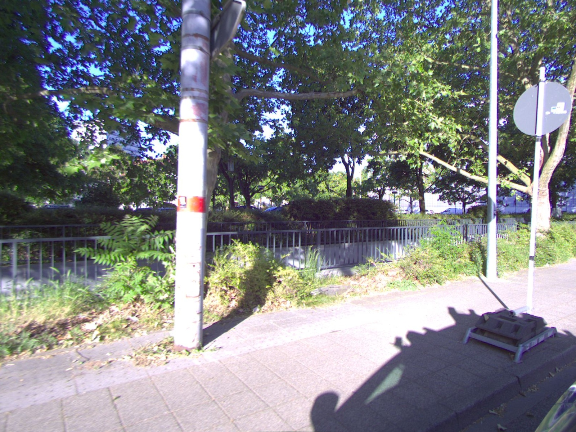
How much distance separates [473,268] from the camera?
7.74 m

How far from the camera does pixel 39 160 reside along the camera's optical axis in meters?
21.4

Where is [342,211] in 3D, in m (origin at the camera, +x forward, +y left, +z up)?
(15.66, -2.40, 0.19)

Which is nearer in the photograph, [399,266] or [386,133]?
[399,266]

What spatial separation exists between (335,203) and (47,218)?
35.0 feet

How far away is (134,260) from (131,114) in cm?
180

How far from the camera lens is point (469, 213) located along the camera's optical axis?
2175 centimetres

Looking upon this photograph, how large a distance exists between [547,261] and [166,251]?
10647 mm

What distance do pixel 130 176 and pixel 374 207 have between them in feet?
32.9

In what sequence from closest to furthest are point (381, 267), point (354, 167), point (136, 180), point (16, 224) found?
point (381, 267)
point (16, 224)
point (136, 180)
point (354, 167)

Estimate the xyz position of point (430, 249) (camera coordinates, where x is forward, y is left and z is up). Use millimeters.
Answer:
(7751, -3103, -701)

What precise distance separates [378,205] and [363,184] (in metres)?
21.7

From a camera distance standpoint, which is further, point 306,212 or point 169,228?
point 306,212

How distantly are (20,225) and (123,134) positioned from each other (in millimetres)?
4559

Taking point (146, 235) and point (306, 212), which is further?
point (306, 212)

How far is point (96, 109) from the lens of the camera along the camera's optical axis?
4.94m

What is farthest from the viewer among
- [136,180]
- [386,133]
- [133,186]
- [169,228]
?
[136,180]

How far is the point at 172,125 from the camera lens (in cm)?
532

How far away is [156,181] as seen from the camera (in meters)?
53.9

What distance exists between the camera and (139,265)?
180 inches

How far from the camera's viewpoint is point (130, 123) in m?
5.63

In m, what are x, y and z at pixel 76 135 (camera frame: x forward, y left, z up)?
(10.92, 6.42, 2.35)

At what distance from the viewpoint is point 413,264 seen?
7047 mm
